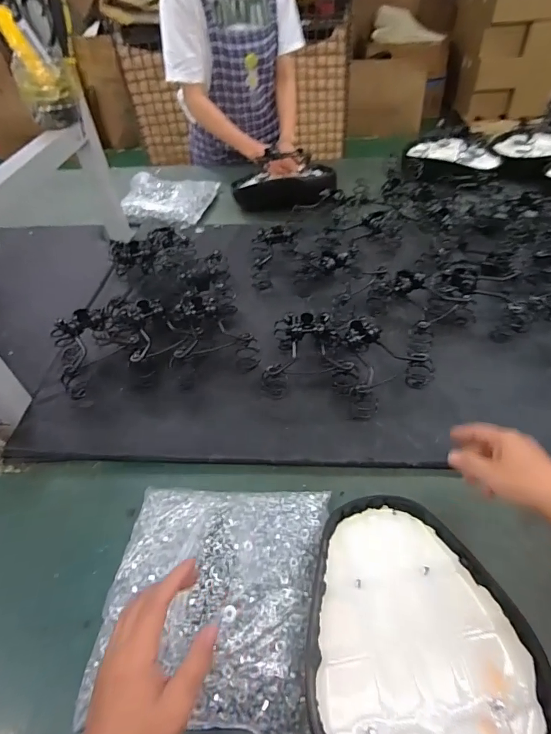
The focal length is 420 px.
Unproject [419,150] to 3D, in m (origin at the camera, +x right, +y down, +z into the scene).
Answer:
(0.425, -0.636, 1.216)

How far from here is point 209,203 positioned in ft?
3.86

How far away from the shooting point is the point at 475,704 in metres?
0.37

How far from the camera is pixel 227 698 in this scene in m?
0.42

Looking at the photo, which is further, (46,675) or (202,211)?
(202,211)

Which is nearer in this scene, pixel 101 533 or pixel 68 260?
pixel 101 533

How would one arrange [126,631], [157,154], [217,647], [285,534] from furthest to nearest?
[157,154] → [285,534] → [217,647] → [126,631]

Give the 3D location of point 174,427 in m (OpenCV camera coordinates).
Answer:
(-0.160, 0.097, 0.682)

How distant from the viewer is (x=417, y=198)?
987 millimetres

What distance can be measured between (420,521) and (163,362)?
1.523 ft

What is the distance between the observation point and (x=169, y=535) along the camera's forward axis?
533 millimetres

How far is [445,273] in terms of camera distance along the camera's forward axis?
788 mm

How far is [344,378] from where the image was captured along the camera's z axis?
2.167 ft

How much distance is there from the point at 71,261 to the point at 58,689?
912 mm

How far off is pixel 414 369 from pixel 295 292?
0.31 metres

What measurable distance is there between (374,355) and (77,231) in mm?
820

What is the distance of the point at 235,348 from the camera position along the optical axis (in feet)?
2.35

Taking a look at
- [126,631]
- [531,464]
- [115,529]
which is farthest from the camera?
[115,529]

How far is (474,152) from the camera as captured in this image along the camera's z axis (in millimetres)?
1139

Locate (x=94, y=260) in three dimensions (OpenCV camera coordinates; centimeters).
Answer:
(-46.7, -27.5, 110.6)

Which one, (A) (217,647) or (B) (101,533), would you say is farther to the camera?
(B) (101,533)

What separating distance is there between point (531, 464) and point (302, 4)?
207.9 centimetres

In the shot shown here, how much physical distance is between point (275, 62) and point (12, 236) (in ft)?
2.83
